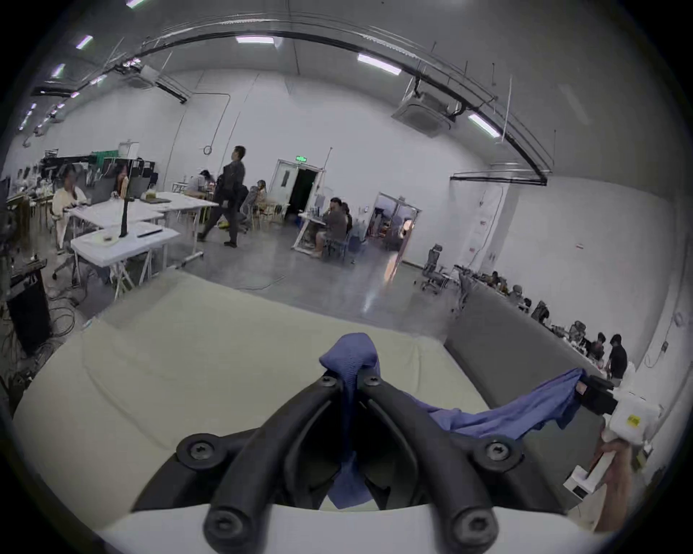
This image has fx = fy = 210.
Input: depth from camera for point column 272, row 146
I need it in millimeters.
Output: 5455mm
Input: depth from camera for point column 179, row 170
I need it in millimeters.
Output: 5043mm
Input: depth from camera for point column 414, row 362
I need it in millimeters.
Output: 1060mm
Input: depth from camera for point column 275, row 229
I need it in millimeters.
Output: 5426mm
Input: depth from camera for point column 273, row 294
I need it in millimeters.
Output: 2270mm
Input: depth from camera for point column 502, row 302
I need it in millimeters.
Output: 991mm
